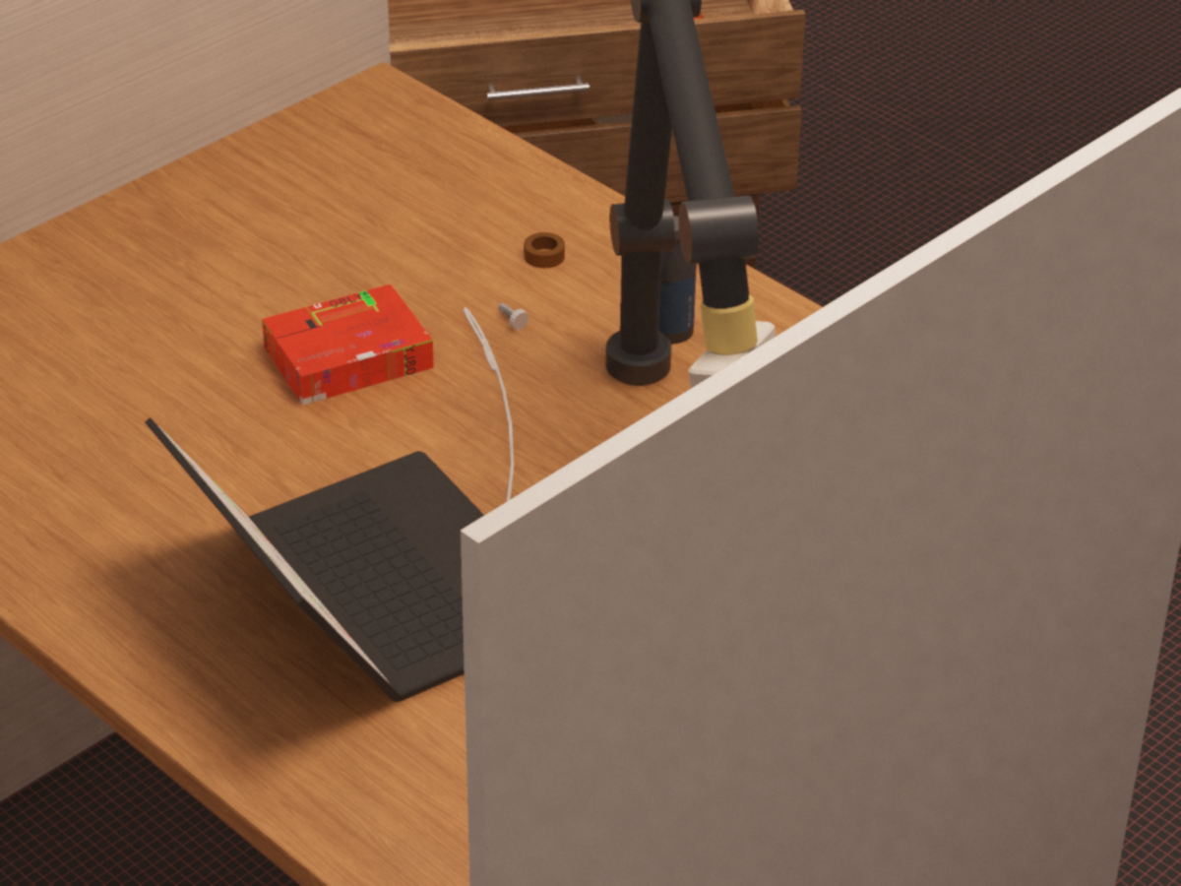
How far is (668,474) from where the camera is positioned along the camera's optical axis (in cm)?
219.9

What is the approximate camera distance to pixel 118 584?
2.865 metres

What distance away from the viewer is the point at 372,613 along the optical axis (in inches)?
110.78

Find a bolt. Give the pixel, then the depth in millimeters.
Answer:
(515, 316), 3209 millimeters

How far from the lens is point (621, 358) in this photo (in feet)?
10.250

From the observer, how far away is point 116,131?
340.7cm

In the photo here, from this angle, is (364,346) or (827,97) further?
(827,97)

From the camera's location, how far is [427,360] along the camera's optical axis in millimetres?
3152

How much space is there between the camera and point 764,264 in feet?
15.991

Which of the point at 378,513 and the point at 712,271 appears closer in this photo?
the point at 712,271

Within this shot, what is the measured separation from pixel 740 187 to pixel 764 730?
1.780m

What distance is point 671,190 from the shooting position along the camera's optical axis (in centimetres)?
415.0

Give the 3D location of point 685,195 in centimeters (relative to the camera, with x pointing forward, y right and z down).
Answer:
(416.1, 14.4, -37.6)

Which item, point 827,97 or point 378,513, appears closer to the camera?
point 378,513

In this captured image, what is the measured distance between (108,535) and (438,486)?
357 millimetres

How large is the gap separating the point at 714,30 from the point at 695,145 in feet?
4.798

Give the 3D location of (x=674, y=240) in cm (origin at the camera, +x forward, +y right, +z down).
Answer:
(303.0, 9.3, -22.4)

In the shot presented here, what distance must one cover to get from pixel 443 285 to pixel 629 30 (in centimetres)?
83.2
